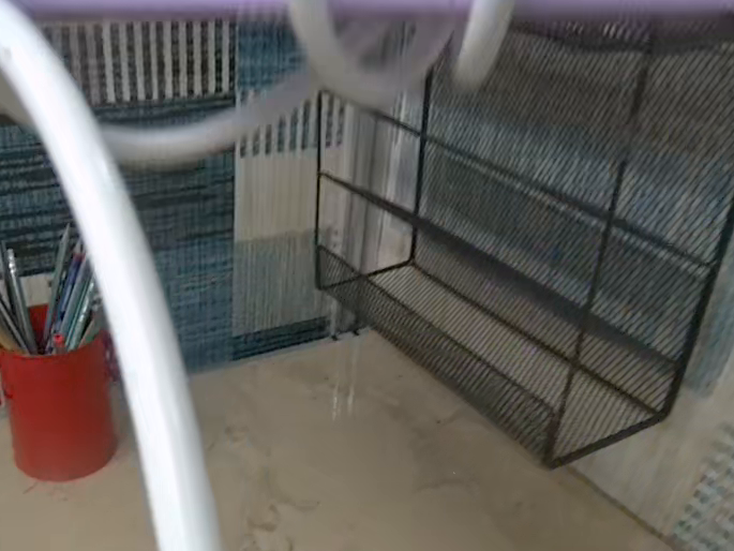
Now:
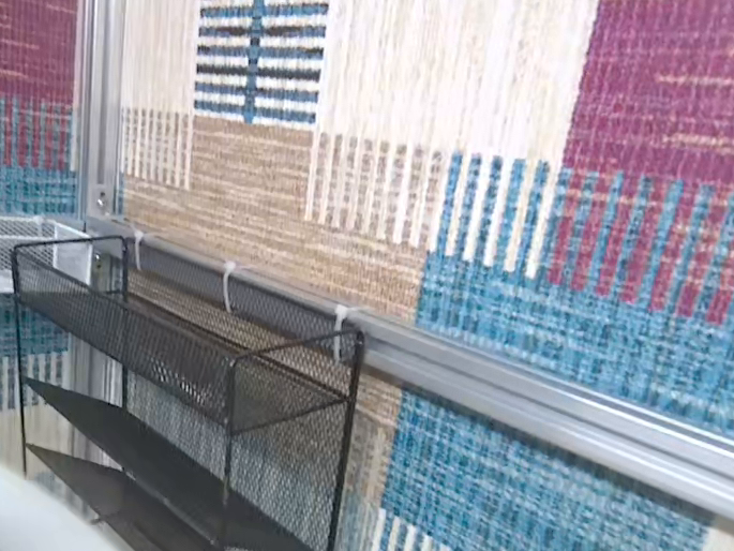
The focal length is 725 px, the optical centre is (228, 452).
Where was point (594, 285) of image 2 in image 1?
out of view
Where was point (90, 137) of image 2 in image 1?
out of view
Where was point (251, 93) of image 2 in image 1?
out of view
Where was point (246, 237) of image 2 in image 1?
out of view
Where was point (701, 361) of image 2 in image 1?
out of view
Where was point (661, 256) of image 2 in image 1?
out of view
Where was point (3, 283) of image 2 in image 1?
out of view
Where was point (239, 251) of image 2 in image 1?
out of view
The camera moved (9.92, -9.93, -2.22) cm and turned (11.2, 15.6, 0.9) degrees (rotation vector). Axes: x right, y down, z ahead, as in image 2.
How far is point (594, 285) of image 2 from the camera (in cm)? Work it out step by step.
Same point in image 1: out of view, so can't triangulate
Depth by eye ≈ 42.1 cm
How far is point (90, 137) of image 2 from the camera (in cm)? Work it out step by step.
Same point in image 1: out of view, so can't triangulate
Depth by eye ≈ 75.8 cm
